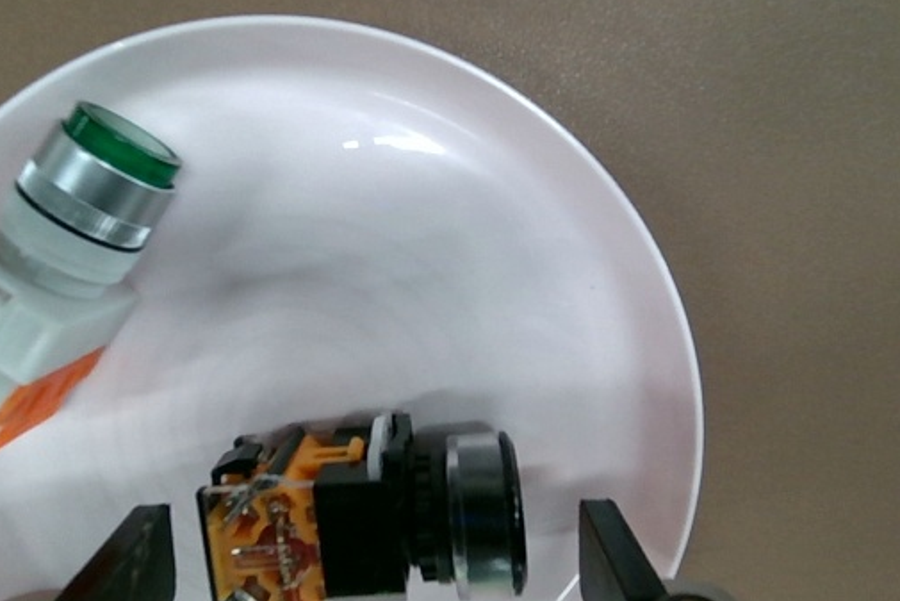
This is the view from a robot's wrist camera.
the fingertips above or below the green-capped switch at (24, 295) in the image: Below
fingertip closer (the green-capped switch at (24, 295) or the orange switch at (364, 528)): The orange switch
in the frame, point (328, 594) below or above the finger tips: Below
